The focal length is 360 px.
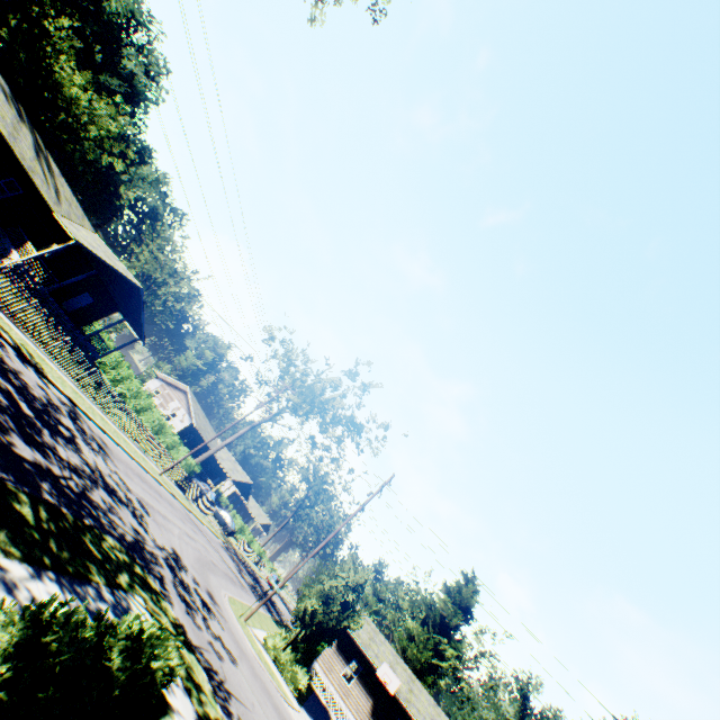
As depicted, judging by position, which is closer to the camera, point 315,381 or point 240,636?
point 240,636

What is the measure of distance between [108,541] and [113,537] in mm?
552

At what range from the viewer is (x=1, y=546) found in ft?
18.4

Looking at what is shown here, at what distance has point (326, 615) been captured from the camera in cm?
2059

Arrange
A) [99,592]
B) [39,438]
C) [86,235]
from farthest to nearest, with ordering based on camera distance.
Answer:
[86,235] → [39,438] → [99,592]

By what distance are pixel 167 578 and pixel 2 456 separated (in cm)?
725

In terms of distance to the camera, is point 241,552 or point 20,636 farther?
point 241,552

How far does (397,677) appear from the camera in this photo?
27891 millimetres

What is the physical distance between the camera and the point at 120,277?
28734mm

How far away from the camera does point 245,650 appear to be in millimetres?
16062

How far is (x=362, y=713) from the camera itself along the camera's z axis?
1094 inches

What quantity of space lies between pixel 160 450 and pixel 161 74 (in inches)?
2995

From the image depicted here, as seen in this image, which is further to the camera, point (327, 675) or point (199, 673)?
point (327, 675)

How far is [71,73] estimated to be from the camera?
50.8 meters

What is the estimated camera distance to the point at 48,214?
89.5 feet

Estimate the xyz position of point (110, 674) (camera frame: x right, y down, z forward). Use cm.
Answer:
(-358, 452, 518)

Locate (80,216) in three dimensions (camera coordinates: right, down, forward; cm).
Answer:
(-2457, -1261, 3164)

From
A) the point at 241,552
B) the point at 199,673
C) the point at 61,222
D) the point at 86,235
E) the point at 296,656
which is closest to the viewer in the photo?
the point at 199,673

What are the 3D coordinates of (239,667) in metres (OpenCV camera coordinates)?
(-4.48, 11.40, 13.34)

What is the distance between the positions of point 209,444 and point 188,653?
46.0m

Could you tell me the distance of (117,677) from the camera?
5211 mm

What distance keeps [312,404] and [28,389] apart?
27.6 m

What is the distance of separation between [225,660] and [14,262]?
88.8 ft
